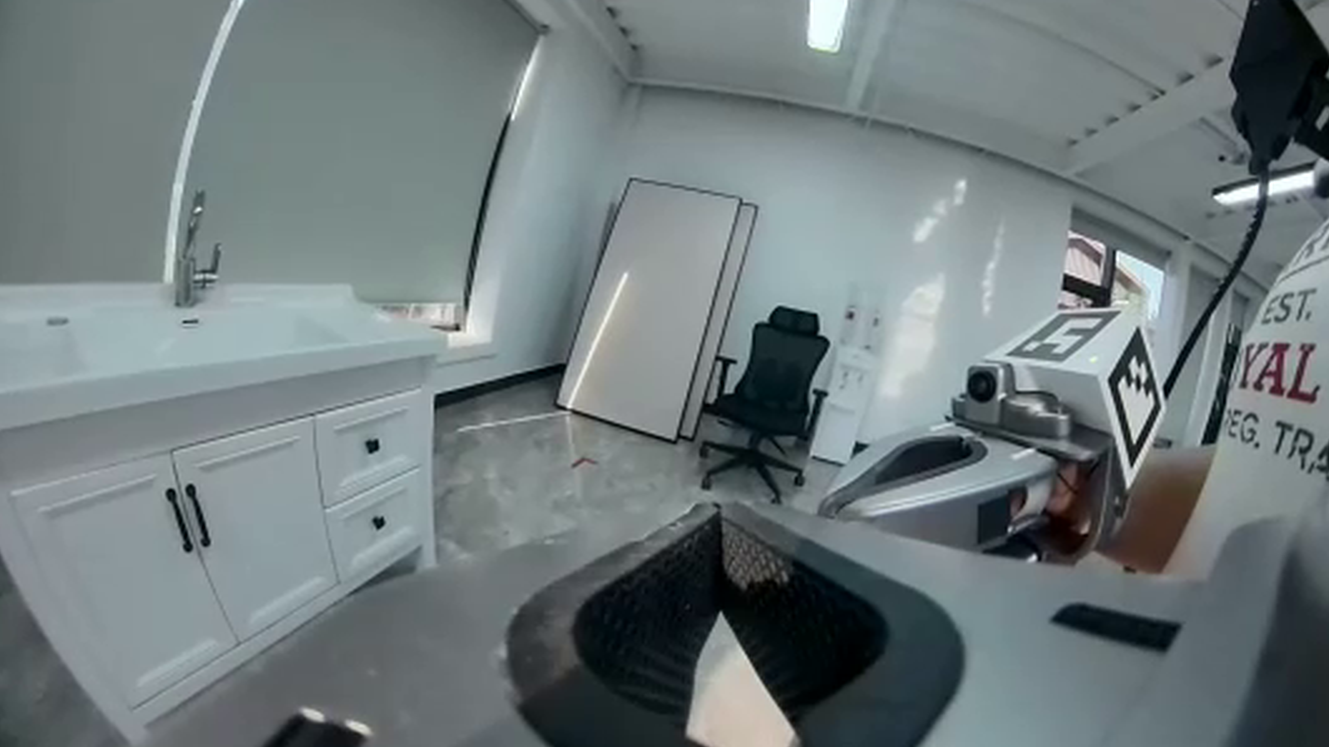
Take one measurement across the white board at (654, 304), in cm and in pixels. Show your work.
Physical size ≈ 92.7 cm
Opposite edges: (592, 287), (708, 320)
Size in pixels = sqrt((708 - 592)^2 + (320 - 287)^2) = 121 px
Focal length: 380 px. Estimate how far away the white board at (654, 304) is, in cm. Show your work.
Depth = focal length * physical size / size in pixels = 380 * 92.7 / 121 = 291.1 cm
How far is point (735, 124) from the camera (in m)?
3.140
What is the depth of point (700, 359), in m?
2.677
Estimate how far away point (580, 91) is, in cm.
264.0
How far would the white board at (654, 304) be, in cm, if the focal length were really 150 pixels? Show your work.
Depth = focal length * physical size / size in pixels = 150 * 92.7 / 121 = 114.9 cm
